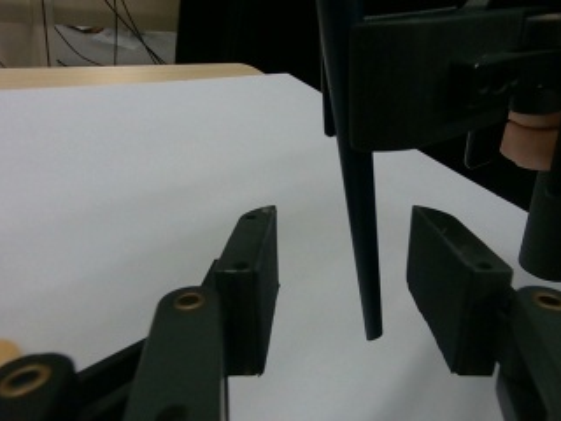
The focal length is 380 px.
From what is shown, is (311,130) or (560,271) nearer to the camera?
(560,271)

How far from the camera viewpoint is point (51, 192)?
0.28m

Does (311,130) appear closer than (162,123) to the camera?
No

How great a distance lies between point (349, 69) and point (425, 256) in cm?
5.0

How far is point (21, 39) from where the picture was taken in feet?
5.08

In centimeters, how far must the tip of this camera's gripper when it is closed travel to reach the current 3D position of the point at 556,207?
9.6

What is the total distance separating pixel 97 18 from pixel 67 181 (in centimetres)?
154.1

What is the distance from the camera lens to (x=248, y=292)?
73 mm

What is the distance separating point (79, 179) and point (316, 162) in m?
0.23

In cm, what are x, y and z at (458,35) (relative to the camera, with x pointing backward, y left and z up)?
(-6.7, -3.3, 3.2)

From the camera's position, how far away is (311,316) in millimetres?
248

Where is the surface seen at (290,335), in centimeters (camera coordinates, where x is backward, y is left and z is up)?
(-23.3, -0.6, -7.7)

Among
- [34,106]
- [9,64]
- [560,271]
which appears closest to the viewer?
[560,271]

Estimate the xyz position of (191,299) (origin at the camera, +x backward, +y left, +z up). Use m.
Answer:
(-0.070, 0.016, -0.016)

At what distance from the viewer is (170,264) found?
0.834ft

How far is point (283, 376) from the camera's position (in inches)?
8.28

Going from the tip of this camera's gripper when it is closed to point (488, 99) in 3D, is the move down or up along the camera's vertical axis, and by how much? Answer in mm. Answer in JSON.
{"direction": "up", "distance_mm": 31}

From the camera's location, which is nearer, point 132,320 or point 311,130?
point 132,320

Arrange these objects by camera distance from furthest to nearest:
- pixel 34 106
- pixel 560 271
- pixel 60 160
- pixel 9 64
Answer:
pixel 9 64 > pixel 34 106 > pixel 60 160 > pixel 560 271

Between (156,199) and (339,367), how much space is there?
0.597 ft

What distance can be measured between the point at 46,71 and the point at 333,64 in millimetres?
502

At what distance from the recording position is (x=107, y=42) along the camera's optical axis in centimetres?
222.1

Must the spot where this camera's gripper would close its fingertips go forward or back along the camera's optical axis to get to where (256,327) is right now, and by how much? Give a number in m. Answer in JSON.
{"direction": "back", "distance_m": 0.037}

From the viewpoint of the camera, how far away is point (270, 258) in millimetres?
90

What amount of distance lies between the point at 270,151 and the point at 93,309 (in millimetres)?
243

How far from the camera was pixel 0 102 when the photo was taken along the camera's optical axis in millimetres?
349

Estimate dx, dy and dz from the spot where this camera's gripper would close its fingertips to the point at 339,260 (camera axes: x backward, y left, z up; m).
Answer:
(-0.186, -0.027, -0.032)
